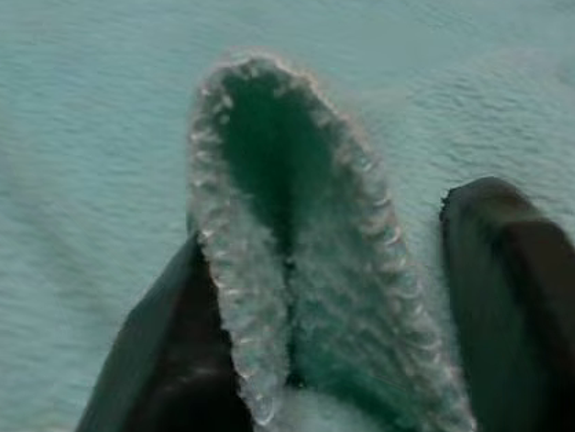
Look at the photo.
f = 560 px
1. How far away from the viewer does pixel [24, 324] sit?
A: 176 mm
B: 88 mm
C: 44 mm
B
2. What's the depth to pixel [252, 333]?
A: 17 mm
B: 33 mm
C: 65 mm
C
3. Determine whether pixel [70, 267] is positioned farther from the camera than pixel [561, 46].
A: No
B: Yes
A
